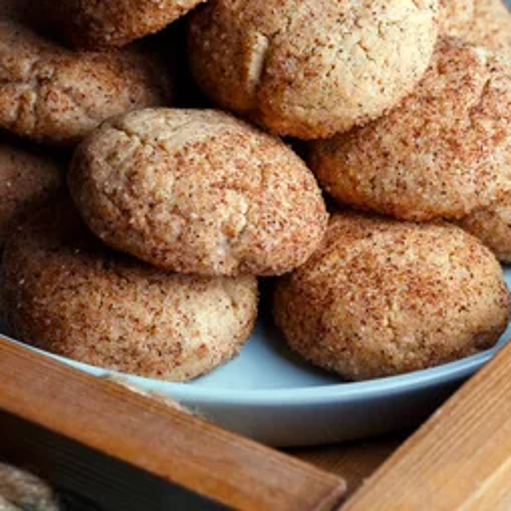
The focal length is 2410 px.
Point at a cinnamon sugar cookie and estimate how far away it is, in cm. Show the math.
Position in the image: (198, 194)
Endpoints: (73, 163), (324, 224)
Size in pixels = √((324 − 73)² + (224 − 163)²) = 258 px
Physical size ≈ 6.2 cm
Distance from the camera = focal length × physical size ÷ size in pixels = 2410 × 6.2 ÷ 258 = 57.9 cm
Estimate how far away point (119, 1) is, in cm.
59.6
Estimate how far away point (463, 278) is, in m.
0.591
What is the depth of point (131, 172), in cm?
57.5
